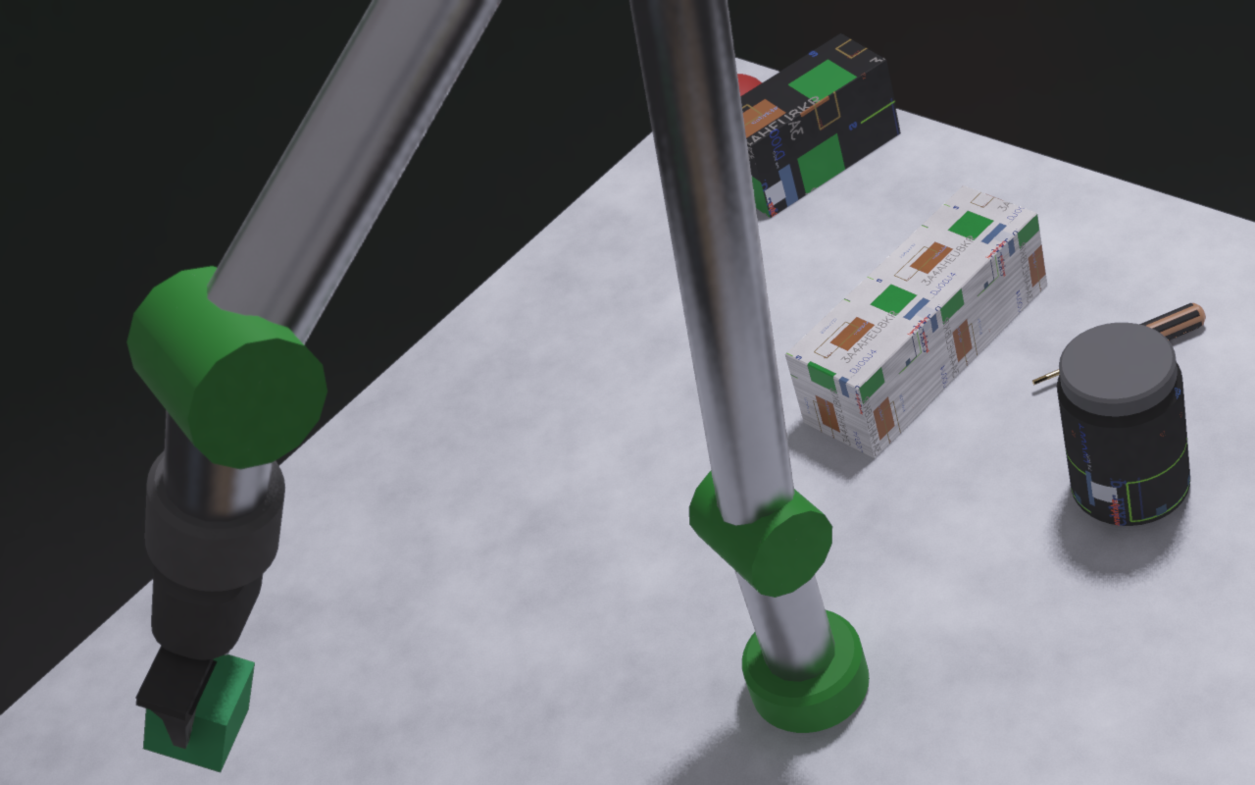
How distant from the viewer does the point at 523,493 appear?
1.38 m

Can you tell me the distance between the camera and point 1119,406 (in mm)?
1142

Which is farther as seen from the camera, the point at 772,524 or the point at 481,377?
the point at 481,377

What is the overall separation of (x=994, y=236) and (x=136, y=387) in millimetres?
1525

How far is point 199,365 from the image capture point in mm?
714

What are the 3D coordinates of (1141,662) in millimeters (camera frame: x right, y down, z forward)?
(305, 160, 1146)

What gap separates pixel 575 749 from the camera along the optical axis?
120.7 cm

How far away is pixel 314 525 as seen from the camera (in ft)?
4.62

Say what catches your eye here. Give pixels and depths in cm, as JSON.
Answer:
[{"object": "box", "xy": [816, 121], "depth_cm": 149.3}]

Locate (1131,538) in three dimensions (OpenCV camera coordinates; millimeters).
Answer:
(316, 91, 1212)

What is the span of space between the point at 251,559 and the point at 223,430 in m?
0.10

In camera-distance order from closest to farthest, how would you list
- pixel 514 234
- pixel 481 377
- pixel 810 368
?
pixel 810 368
pixel 481 377
pixel 514 234

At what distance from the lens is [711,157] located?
2.967ft

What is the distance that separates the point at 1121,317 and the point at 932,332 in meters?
0.14

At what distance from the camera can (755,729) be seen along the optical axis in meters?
1.18

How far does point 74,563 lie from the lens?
235.0 cm

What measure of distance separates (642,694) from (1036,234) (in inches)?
16.86

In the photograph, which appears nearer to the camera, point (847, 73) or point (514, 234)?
point (847, 73)
